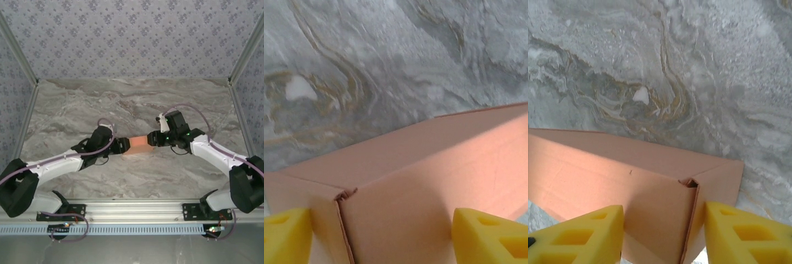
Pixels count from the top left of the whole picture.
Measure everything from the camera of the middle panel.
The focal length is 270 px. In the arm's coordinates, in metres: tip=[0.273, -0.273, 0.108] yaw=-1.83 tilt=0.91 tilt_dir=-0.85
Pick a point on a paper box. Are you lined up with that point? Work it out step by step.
Paper box: at (443, 170)
Going straight down, the gripper lands at: (382, 222)
Offset right in the image ≈ 0.018 m
Offset up in the image ≈ 0.018 m
Image right, in the arm's axes = (cos(yaw), sin(yaw)) = (cos(-1.83), sin(-1.83)) = (-0.256, -0.967)
Image up, in the arm's axes = (-sin(yaw), cos(yaw)) = (0.967, -0.256)
Move = offset right × image right + offset up × image up = 0.018 × (-0.256, -0.967) + 0.018 × (0.967, -0.256) = (0.013, -0.022) m
Target = tip + move = (0.273, -0.273) + (0.013, -0.022) = (0.286, -0.295) m
Distance to move = √(0.013² + (-0.022)²) = 0.026 m
Lined up (within 0.02 m)? 0.026 ≥ 0.02, so no
